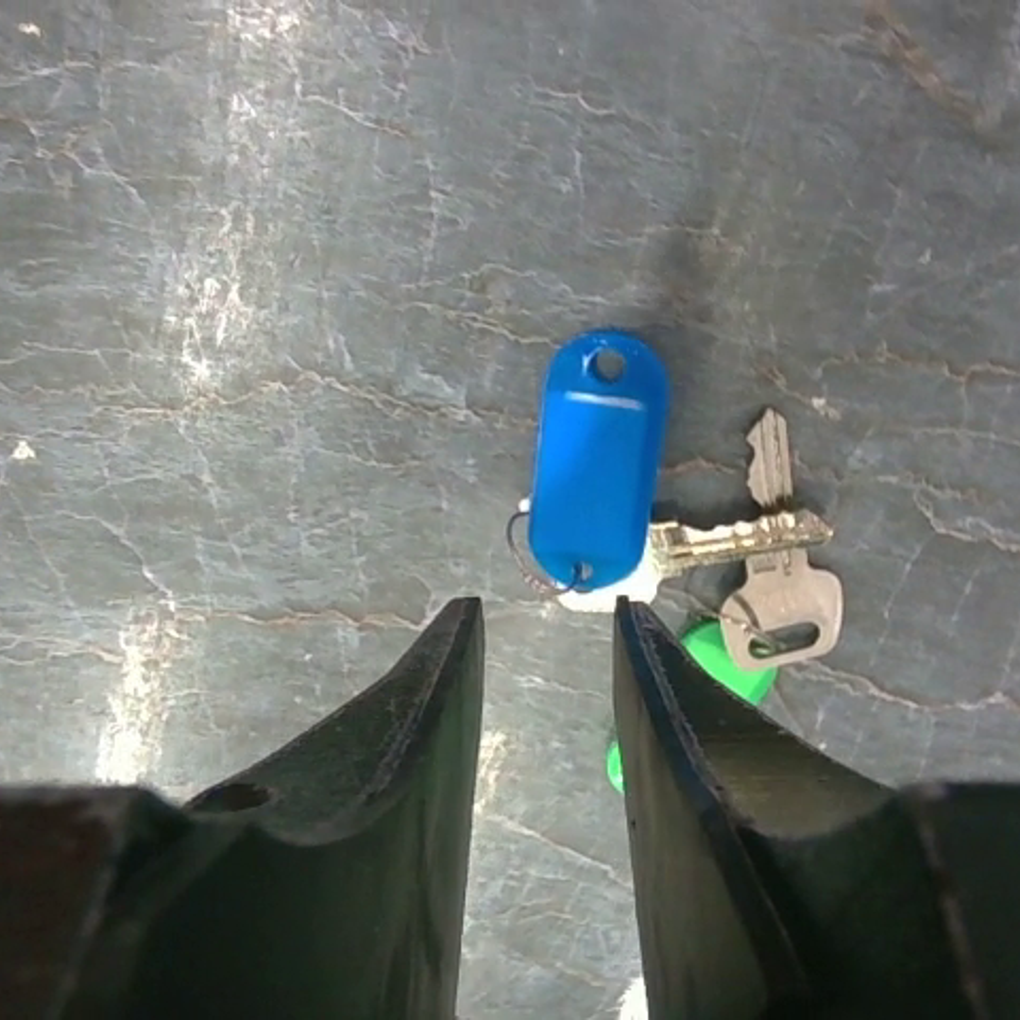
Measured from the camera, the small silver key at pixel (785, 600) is 17.8 cm away.
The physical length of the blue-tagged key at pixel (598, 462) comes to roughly 4.8 cm.
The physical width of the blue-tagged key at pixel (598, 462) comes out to 2.2 cm.
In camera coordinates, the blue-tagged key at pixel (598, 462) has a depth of 16.2 cm.
